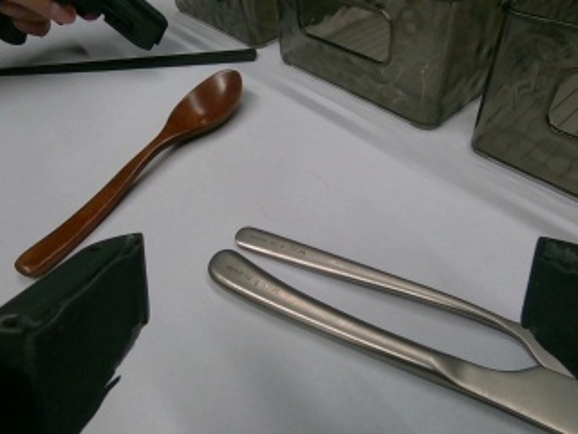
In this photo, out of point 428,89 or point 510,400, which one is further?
point 428,89

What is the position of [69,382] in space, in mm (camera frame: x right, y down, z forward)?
(-34, 26, 61)

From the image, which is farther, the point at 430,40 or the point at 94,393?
the point at 430,40

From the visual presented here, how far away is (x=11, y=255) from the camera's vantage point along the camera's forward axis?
209mm

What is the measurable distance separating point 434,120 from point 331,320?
14.1 centimetres

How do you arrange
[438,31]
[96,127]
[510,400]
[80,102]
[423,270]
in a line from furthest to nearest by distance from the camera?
[80,102]
[96,127]
[438,31]
[423,270]
[510,400]

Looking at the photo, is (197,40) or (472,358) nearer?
(472,358)

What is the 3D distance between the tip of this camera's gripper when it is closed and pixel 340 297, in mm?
63

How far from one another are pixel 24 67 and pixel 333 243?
14.08 inches

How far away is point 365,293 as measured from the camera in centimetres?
16.7

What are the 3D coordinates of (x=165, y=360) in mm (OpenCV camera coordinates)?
(-50, 58, 159)

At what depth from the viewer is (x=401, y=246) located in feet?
0.594

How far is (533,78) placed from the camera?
0.176 meters

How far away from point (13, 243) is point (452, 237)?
229mm

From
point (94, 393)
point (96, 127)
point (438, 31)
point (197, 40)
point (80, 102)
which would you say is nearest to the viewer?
point (94, 393)

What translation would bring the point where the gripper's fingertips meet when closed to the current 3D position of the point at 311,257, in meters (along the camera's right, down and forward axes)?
(0.000, 0.012, 0.069)

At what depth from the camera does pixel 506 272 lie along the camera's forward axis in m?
0.165

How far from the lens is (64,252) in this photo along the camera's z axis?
20.1cm

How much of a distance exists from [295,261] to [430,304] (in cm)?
6.1

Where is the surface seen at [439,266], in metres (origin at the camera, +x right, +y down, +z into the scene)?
(0.066, 0.022, 0.171)

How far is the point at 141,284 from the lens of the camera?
83 millimetres

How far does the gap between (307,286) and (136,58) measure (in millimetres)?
284

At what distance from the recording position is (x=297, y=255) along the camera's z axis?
18.3 cm

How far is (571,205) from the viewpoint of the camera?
0.184 m

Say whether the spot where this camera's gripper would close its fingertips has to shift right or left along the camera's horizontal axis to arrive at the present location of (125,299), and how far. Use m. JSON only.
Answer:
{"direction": "left", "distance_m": 0.042}

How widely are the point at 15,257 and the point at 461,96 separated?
0.268m

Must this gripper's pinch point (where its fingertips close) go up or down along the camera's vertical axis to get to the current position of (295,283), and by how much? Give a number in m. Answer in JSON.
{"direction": "down", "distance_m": 0.023}
